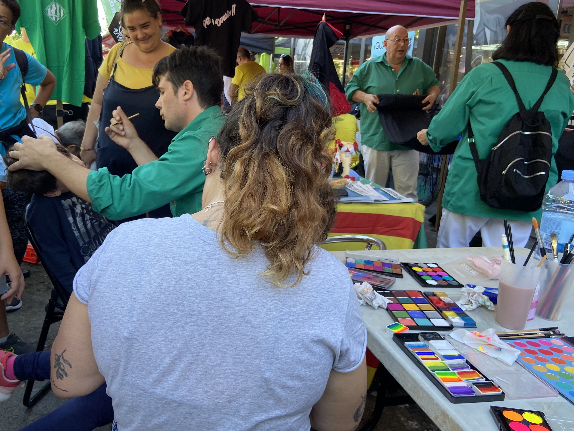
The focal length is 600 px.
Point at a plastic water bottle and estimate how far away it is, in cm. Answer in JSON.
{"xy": [563, 211], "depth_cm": 150.2}
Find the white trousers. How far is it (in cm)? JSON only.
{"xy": [487, 228], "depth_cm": 182.9}
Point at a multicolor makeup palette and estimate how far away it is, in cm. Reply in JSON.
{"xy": [448, 370], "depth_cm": 89.7}
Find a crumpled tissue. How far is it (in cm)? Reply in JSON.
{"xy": [487, 344], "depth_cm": 96.1}
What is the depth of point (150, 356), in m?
0.766
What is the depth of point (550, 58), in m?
1.693
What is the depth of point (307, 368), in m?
0.774
